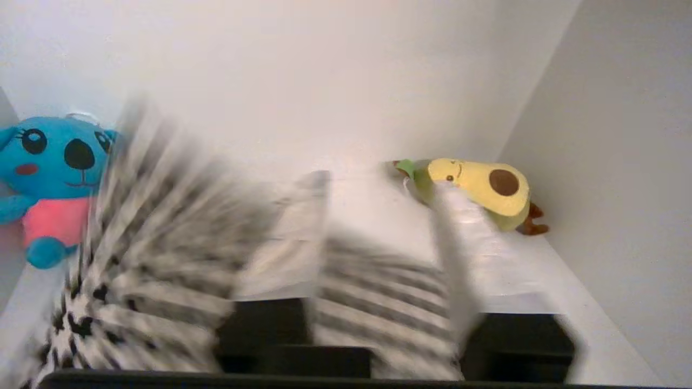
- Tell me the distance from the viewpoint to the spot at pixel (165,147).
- 18.8 inches
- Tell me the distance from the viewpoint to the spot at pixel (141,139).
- 18.0 inches
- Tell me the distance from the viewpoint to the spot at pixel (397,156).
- 24.7 inches
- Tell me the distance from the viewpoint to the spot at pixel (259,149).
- 20.8 inches
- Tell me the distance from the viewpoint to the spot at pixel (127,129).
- 17.6 inches
